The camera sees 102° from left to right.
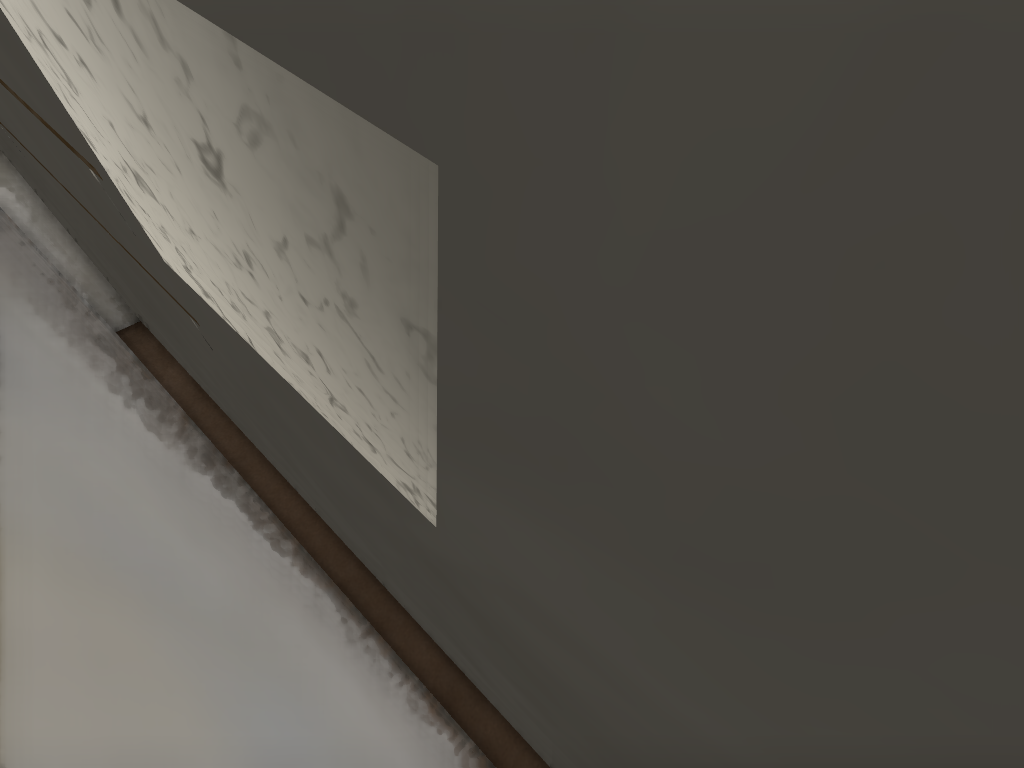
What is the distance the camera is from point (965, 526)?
0.082m

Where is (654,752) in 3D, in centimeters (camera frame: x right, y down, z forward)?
(12.0, 30.9, 35.1)

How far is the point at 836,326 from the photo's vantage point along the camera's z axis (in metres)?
0.076

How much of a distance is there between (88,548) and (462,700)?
1.800 metres

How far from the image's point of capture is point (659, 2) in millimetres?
66

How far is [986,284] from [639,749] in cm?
47.6

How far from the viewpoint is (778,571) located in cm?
12.4

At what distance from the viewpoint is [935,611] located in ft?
0.318

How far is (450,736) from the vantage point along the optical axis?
2.271ft

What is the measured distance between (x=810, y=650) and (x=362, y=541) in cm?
111.1

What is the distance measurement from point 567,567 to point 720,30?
0.232m

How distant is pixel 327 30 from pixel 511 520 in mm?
229

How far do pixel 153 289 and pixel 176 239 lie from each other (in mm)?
578

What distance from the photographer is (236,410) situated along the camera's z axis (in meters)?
1.341

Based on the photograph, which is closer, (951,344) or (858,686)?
(951,344)

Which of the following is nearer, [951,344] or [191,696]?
[951,344]

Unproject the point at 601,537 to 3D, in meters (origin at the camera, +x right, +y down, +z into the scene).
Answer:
(0.040, 0.068, 0.186)

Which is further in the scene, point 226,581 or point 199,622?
point 226,581

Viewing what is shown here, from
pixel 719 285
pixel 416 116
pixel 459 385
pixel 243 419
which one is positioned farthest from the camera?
pixel 243 419

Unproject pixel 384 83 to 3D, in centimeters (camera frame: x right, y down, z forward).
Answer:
(-3.5, -8.2, 11.4)

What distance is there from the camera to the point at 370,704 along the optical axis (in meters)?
0.279

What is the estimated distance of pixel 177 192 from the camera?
311 millimetres

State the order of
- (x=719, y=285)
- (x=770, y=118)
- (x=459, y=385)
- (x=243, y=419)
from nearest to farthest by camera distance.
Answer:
(x=770, y=118), (x=719, y=285), (x=459, y=385), (x=243, y=419)
